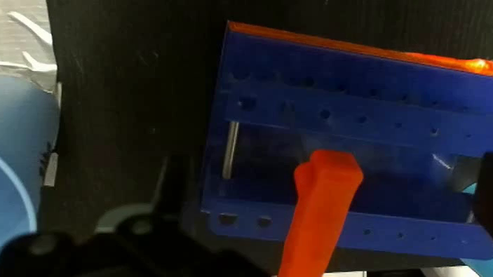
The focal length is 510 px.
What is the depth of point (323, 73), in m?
0.303
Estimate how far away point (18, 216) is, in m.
0.281
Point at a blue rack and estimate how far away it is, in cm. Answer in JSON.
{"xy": [308, 99], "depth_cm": 26.3}
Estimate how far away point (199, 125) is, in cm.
35.3
